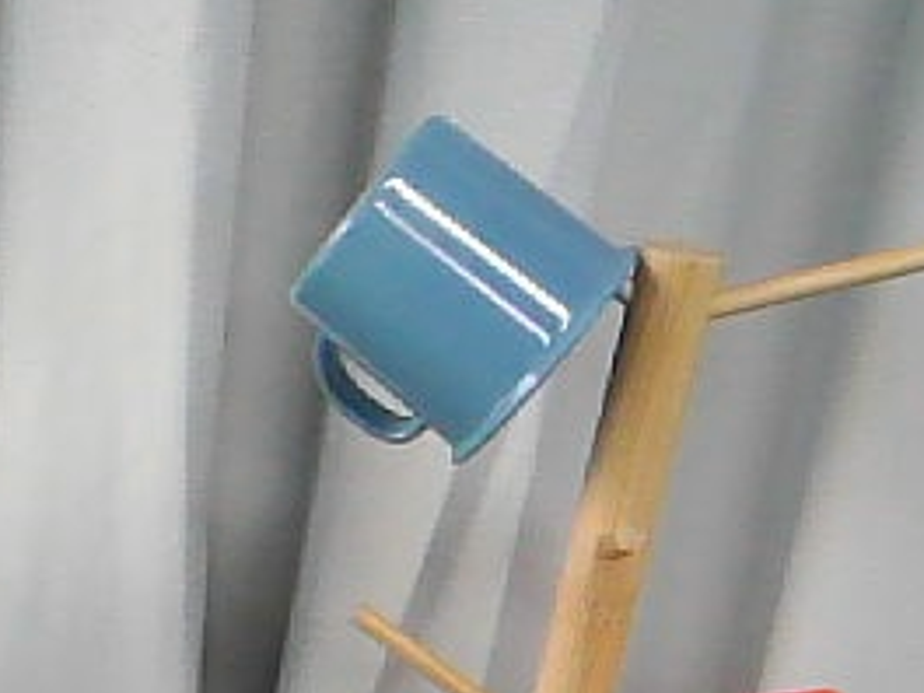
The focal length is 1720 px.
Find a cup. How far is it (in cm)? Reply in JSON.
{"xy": [456, 285], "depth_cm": 44.1}
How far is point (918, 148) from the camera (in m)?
0.571
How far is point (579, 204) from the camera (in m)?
0.580
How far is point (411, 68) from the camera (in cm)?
58.6
